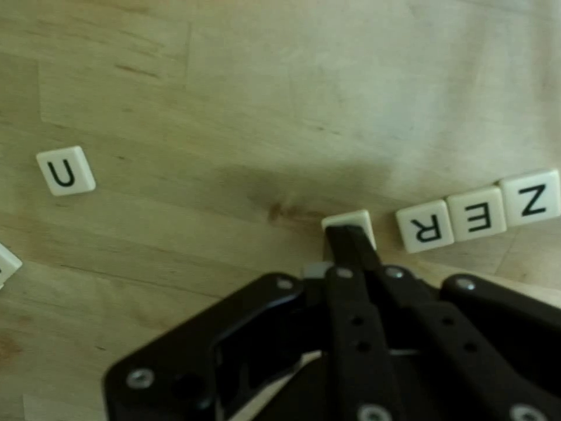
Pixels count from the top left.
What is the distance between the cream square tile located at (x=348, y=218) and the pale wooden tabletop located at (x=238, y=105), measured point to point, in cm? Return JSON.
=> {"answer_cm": 6.1}
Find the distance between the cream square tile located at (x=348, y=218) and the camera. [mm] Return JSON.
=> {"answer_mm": 171}
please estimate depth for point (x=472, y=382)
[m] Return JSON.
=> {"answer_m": 0.077}
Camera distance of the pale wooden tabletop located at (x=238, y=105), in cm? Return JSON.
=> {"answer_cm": 15.7}
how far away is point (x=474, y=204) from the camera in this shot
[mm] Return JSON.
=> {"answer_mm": 164}
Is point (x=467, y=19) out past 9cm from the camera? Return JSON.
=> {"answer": true}
